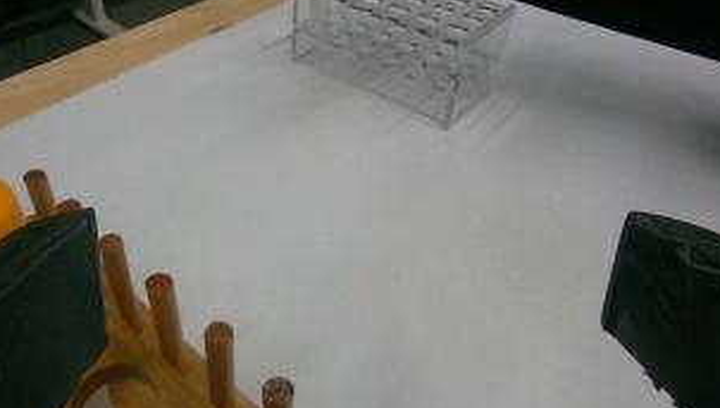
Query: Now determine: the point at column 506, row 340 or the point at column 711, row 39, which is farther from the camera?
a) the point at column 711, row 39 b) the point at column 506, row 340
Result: a) the point at column 711, row 39
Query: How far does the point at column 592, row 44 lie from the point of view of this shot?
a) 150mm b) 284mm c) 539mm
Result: c) 539mm
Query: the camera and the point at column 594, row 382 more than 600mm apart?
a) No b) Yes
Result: a) No
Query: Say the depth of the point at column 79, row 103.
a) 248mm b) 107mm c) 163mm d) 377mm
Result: d) 377mm
